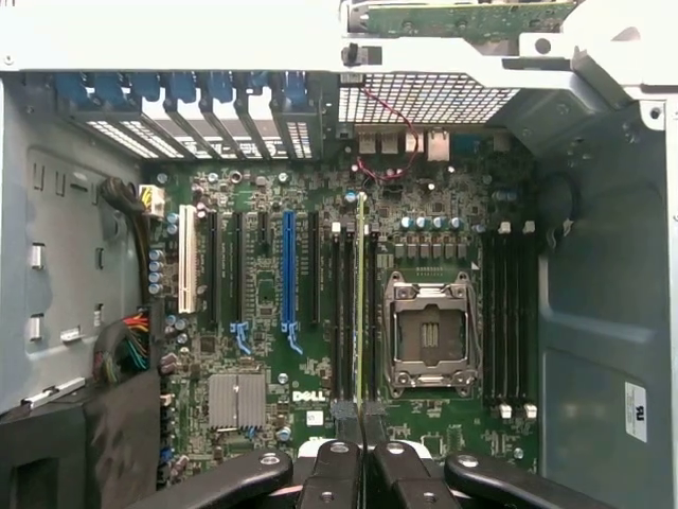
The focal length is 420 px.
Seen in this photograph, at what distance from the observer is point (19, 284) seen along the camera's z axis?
0.212 m

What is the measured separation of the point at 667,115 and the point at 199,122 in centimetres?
25.5

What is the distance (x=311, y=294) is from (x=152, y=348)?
0.429 ft

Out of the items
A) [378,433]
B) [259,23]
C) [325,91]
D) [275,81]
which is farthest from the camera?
[325,91]

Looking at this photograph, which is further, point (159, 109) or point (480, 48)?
point (480, 48)

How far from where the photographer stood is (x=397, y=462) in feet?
0.345

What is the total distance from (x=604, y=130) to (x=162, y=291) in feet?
1.095

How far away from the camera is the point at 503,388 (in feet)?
1.125

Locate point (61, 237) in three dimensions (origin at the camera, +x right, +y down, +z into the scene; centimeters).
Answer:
(-16.4, -1.3, 24.5)

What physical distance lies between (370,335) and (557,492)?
0.255 metres

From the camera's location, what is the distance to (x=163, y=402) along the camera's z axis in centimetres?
33.2

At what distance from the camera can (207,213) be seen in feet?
1.114

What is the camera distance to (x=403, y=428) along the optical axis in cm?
34.4

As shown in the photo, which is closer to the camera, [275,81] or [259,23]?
[259,23]

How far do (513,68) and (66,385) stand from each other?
30.9 centimetres

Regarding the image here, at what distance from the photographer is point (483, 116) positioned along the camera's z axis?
0.986 feet

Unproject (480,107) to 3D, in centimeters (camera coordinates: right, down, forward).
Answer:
(9.8, -10.4, 28.5)

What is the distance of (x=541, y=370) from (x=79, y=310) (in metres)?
0.347

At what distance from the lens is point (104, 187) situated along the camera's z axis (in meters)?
0.282

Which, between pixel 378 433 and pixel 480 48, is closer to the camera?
pixel 378 433

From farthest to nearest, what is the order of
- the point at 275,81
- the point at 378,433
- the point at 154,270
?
the point at 154,270, the point at 275,81, the point at 378,433

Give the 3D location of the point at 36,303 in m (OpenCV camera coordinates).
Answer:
(-0.164, 0.024, 0.224)

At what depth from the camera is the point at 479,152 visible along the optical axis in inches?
13.81
